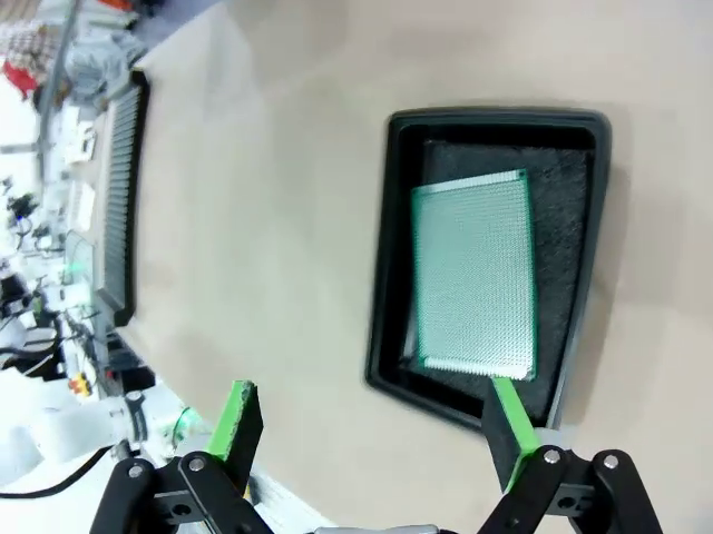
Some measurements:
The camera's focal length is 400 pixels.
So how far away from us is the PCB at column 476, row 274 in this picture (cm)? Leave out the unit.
23.8
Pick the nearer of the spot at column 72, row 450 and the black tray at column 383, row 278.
black tray at column 383, row 278
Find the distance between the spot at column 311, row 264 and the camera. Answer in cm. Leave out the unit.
34.6
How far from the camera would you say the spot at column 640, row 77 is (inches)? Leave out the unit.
6.5
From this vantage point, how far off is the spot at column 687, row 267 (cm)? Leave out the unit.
15.9
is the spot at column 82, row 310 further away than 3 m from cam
No
